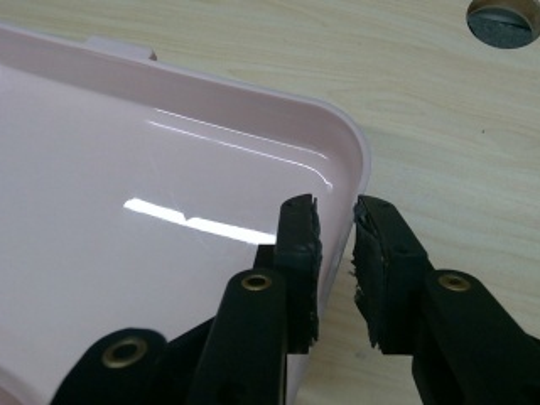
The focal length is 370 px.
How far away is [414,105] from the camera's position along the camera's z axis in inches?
8.86

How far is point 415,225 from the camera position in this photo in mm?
205

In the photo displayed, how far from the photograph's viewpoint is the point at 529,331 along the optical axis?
17.9 centimetres

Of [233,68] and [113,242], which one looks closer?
[113,242]

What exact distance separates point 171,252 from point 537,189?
0.675 feet

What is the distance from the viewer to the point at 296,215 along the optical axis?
0.312 feet

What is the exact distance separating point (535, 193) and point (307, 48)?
0.561 feet

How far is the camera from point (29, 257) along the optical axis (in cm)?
20.2

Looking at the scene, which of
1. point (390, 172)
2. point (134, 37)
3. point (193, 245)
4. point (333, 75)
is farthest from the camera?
point (134, 37)

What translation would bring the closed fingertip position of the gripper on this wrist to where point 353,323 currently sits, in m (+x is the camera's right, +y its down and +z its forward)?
(0.027, 0.060, 0.087)

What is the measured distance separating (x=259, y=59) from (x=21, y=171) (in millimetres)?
160

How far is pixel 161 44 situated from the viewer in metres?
0.277

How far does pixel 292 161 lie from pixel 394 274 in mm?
122

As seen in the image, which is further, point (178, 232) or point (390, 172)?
point (390, 172)

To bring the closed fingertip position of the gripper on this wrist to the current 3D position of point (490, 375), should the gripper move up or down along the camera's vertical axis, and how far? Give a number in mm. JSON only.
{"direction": "down", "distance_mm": 18}

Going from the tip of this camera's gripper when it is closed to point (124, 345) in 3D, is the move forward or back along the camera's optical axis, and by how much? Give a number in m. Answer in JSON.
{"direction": "back", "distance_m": 0.050}

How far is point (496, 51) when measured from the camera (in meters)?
0.224

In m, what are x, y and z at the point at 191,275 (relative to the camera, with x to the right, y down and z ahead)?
(-0.039, 0.037, 0.187)

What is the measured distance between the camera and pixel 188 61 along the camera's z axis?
268mm

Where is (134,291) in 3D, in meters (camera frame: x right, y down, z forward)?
(-0.067, 0.044, 0.189)

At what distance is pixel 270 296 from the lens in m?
0.068

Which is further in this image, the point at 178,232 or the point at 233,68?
the point at 233,68

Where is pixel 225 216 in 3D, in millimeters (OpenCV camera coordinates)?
(-22, 7, 192)

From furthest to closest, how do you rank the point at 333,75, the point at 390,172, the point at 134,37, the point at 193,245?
the point at 134,37, the point at 333,75, the point at 390,172, the point at 193,245

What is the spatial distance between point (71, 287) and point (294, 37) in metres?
0.207

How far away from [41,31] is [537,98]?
362 millimetres

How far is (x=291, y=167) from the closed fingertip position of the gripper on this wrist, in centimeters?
8.4
